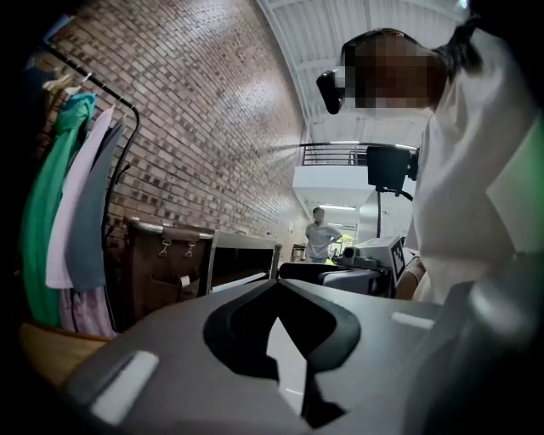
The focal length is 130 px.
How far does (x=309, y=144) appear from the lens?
320.5cm

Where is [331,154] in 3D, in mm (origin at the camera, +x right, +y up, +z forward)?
(1509, 1648, 3009)

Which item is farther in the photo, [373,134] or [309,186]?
[373,134]

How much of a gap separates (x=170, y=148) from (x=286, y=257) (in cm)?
315.4

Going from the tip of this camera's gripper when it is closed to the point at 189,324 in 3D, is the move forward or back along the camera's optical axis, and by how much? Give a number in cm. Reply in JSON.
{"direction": "back", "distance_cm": 6.8}

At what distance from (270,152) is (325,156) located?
74.96 inches

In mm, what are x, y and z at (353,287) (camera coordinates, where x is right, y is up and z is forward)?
(79, -71, 107)

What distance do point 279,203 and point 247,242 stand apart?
1.71m

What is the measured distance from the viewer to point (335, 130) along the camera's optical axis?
12.174 feet

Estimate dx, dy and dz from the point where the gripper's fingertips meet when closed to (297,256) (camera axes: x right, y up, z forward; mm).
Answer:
(660, -1111, 3542)

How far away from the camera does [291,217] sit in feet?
10.76

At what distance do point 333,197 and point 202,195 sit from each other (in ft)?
9.74

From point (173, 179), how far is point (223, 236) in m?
0.58

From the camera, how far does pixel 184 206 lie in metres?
0.83

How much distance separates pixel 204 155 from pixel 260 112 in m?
1.20

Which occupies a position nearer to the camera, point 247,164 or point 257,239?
point 257,239

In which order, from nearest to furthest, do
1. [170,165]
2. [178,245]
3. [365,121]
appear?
1. [178,245]
2. [170,165]
3. [365,121]

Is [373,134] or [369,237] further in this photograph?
[373,134]

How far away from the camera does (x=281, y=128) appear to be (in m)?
2.21

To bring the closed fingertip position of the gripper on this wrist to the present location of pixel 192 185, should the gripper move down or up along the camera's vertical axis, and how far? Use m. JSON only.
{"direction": "up", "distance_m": 0.293}

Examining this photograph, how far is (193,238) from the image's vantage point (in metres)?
0.45

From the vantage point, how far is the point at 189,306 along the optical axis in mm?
57

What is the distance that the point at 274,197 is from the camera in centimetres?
220.3

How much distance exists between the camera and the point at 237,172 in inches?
51.86

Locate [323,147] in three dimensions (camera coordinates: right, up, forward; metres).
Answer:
(1.352, 1.921, 3.164)

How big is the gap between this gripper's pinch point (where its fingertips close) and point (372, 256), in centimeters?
15.1

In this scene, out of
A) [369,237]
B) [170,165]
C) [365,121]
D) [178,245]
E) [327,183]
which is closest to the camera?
[178,245]
